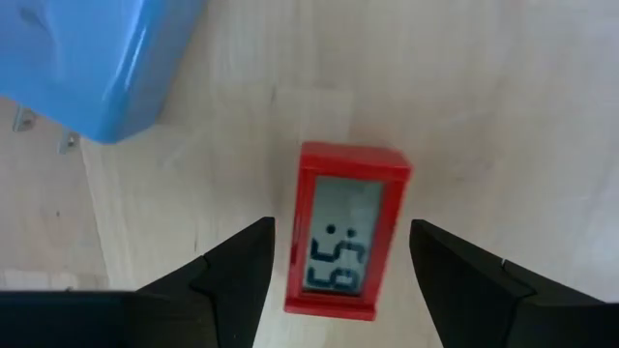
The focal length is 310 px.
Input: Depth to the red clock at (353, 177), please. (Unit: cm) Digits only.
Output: 9.9
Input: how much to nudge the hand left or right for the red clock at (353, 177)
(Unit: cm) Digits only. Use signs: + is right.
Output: 0.3
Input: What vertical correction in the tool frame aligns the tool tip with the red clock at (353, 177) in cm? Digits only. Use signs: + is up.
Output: 2.2
